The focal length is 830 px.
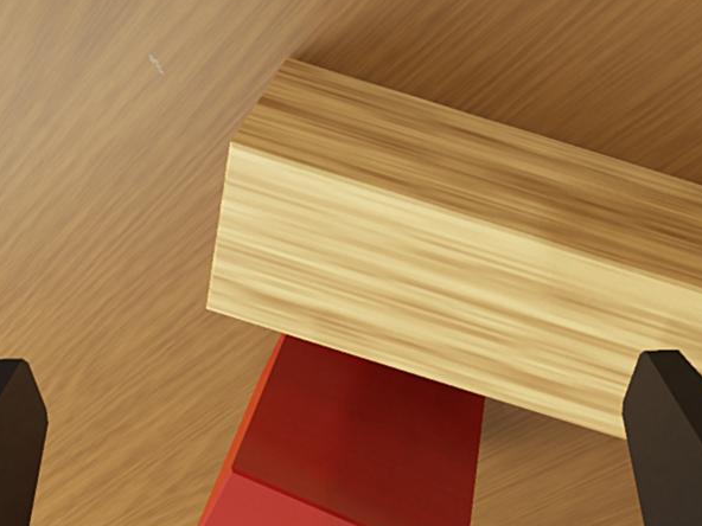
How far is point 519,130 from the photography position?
19.9 cm

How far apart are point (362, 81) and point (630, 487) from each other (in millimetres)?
160

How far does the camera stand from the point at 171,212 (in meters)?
0.239

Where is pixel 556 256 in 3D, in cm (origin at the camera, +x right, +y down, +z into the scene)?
(4.1, -0.1, 16.7)

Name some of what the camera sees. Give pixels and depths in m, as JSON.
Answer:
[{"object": "block", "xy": [497, 254], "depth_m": 0.170}]

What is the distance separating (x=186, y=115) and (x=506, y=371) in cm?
10.5

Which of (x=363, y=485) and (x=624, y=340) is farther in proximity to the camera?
(x=363, y=485)

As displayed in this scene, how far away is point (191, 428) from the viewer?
0.296m

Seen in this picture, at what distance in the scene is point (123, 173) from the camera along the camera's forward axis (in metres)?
0.234

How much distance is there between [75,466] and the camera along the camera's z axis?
1.066 ft

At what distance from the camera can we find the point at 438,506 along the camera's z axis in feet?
0.669

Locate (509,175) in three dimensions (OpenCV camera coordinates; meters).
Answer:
(0.035, -0.019, 0.182)

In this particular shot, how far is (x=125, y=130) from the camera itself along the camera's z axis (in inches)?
8.87

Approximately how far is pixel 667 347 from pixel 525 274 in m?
0.035

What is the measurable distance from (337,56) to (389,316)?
0.064m

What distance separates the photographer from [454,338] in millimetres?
186

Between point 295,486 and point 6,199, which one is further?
point 6,199
